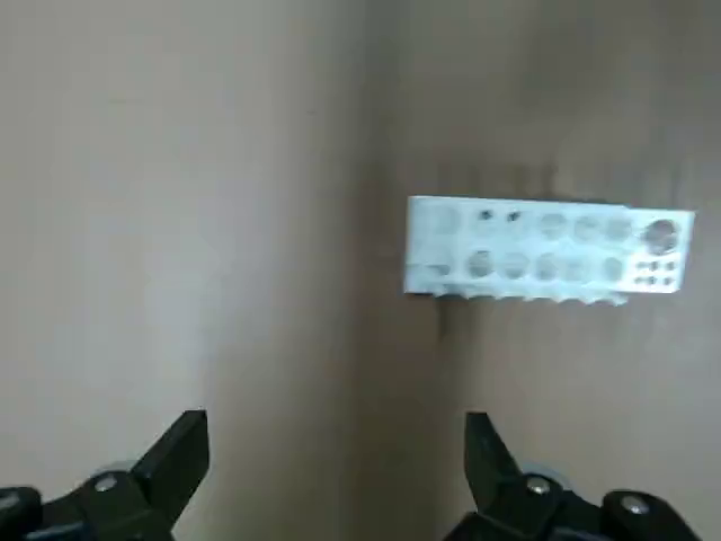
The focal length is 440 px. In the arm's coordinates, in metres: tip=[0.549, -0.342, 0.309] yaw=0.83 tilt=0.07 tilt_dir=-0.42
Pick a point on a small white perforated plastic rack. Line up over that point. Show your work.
Small white perforated plastic rack: at (499, 248)
Spot straight below the gripper: (353, 267)
Gap right in the image ~ 0.124 m
Gap up in the image ~ 0.032 m
Image right, in the arm's axes = (cos(yaw), sin(yaw)) = (cos(0.83), sin(0.83)) = (0.675, 0.738)
Image up, in the arm's axes = (-sin(yaw), cos(yaw)) = (-0.738, 0.675)
Move = gap right * image right + gap up * image up = 0.124 * (0.675, 0.738) + 0.032 * (-0.738, 0.675) = (0.060, 0.113) m
Goal = tip + move = (0.549, -0.342) + (0.060, 0.113) = (0.609, -0.229) m
Distance to move = sqrt(0.060**2 + 0.113**2) = 0.128 m
Already lined up (within 0.02 m)? 0.128 >= 0.02, so no
